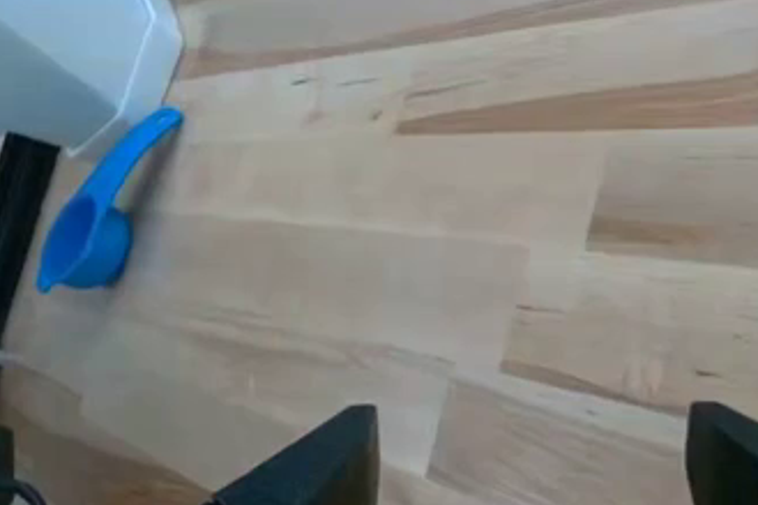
<question>Where would you grab the blue handle at (x=104, y=181), its left or right side, to pull it in toward the middle of the image?</question>
<answer>right</answer>
<question>Of left or right, which half of the picture lacks the darker blue plastic measuring cup at (x=91, y=236)?</question>
<answer>right</answer>
